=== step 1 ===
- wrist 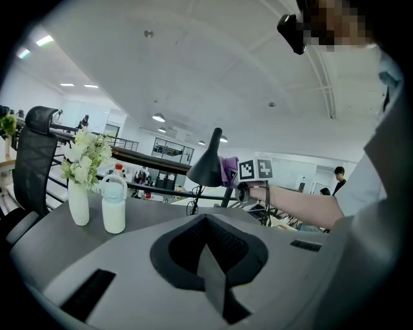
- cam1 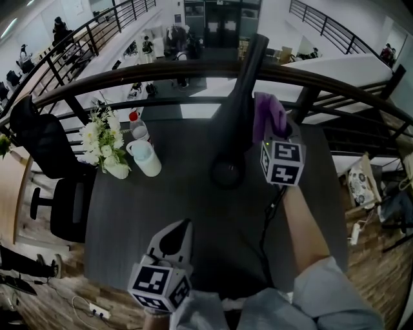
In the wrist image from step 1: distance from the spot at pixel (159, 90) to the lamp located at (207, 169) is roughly 4.00 m
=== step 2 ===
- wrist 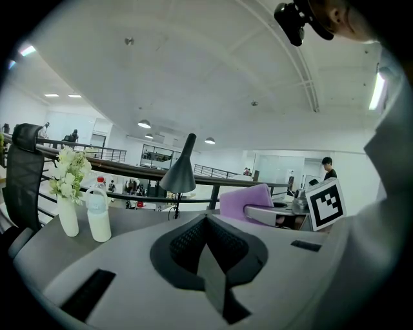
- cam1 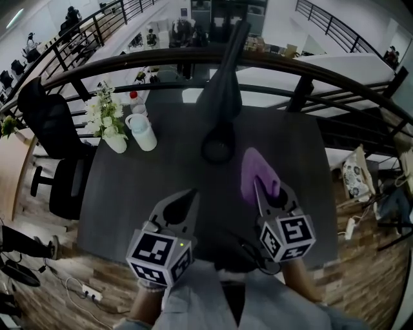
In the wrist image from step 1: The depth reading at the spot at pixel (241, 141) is 4.60 m.
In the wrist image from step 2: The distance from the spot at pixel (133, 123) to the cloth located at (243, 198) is 6.05 m.
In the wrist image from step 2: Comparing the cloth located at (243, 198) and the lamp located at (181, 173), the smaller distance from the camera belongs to the cloth.
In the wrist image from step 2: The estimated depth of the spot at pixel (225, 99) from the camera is 2.91 m.
